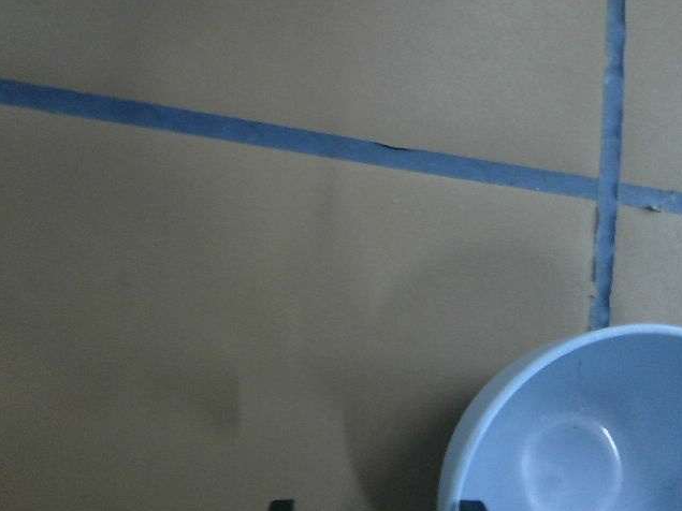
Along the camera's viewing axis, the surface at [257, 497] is 190 mm out.
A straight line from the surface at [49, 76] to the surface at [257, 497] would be 180 mm long.
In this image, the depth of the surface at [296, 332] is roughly 197 mm.
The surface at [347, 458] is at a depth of 195 mm.
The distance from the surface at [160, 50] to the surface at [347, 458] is 177 mm.
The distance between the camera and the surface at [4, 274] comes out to 185 mm.
